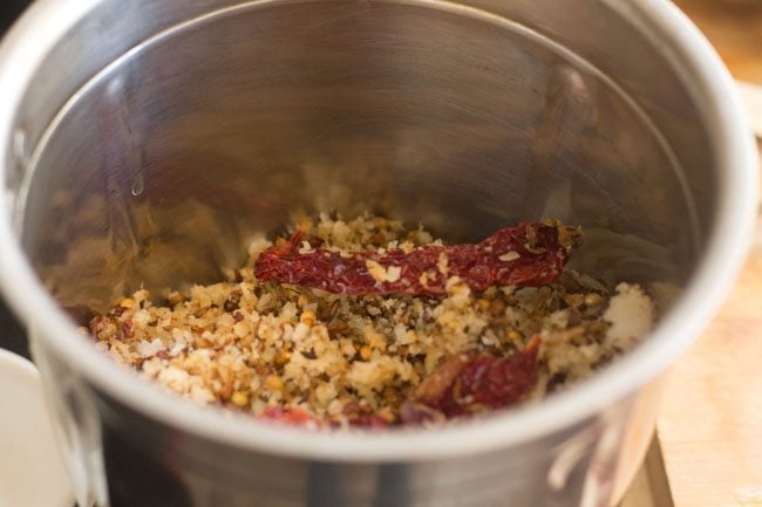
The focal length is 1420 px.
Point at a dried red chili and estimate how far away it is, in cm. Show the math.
Position in the image: (423, 262)
Edges: (254, 272), (566, 253)
Apparent span = sqrt((566 - 254)**2 + (272 - 253)**2) = 313 px
Actual span ~ 5.2 cm
Distance from the camera = focal length * actual span / apparent span = 1420 * 5.2 / 313 = 23.6 cm
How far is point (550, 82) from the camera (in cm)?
22.9
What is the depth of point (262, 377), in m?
0.23
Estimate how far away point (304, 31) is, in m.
0.23
